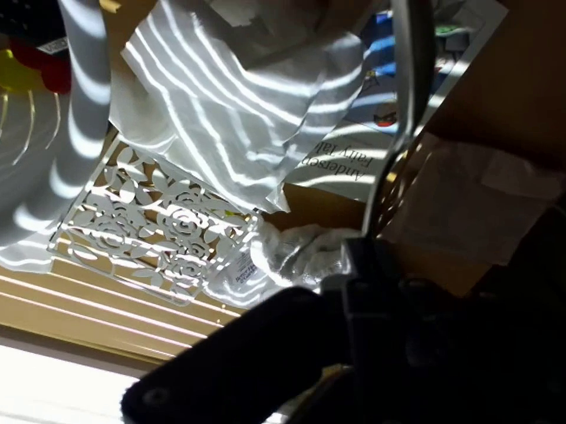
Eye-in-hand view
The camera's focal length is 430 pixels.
the surface at 149,396 camera distance (cm) = 8.5
shallower of the surface at 380,66 and the surface at 198,302 = surface at 380,66
closer: the surface at 225,71 or the surface at 396,188 = surface at 225,71
the surface at 501,23 z distance from camera (cm) = 34.6
the surface at 215,188 depth estimate (cm) = 39.9
the surface at 501,23 to the surface at 198,302 straight line (cm) = 42.1
the surface at 380,66 / the surface at 149,396 distance (cm) = 30.9
